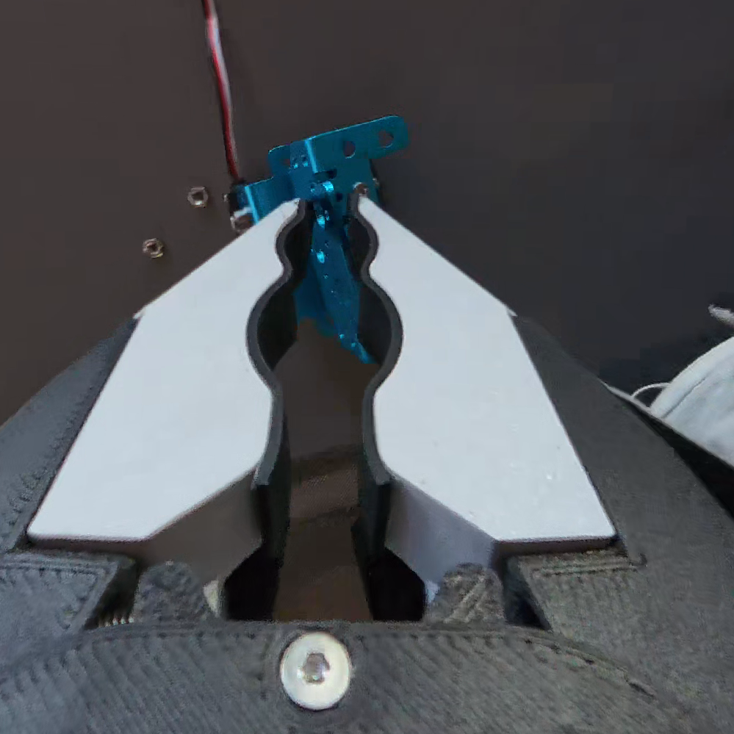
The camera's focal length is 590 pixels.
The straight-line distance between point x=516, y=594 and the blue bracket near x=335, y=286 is 3.9 in.
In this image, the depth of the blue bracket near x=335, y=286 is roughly 6.0 in.
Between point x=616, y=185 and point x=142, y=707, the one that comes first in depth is point x=142, y=707.
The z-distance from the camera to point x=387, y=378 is 3.4 in.
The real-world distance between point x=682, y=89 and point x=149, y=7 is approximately 6.8 in.
